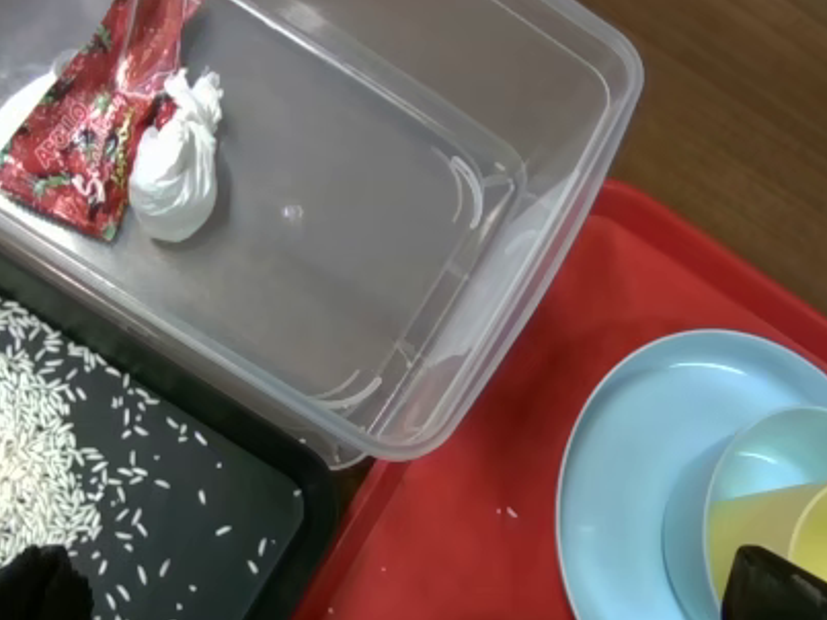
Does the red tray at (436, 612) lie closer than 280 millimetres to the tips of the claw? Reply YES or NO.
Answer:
YES.
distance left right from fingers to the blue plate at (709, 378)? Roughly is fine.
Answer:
15 centimetres right.
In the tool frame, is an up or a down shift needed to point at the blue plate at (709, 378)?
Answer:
Down.
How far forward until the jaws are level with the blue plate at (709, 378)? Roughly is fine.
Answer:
22 centimetres.
